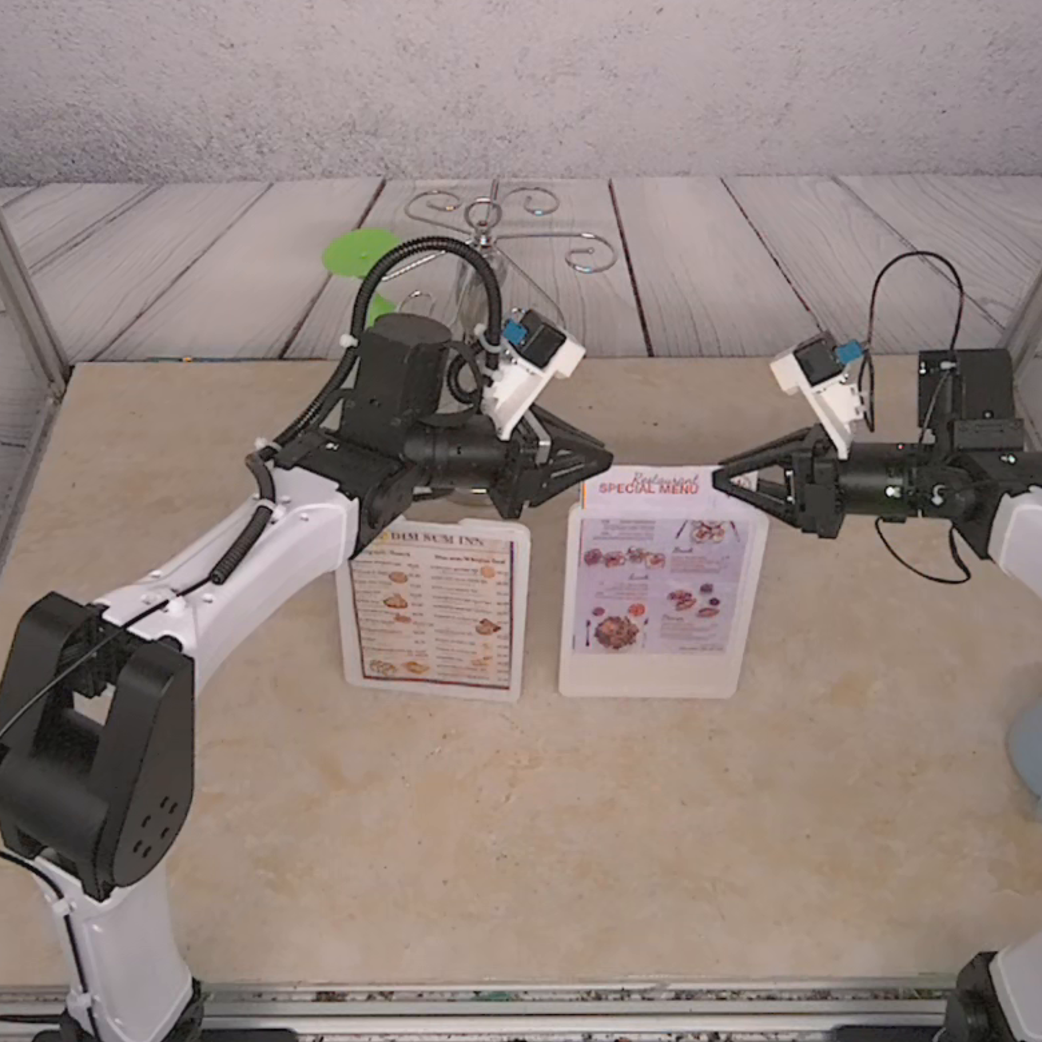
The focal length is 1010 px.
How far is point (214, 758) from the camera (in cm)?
92.4
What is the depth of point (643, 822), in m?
0.882
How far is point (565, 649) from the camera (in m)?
0.919
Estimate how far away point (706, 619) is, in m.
0.899
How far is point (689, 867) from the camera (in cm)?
85.7
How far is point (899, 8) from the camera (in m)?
0.943
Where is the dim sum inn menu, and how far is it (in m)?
(436, 604), 0.883 m
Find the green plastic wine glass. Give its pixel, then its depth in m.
(350, 257), 0.940 m
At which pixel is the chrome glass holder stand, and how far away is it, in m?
(485, 222), 0.910 m
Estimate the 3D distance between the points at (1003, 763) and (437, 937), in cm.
52.9
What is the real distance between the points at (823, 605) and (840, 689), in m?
0.090
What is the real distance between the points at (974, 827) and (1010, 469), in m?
0.399
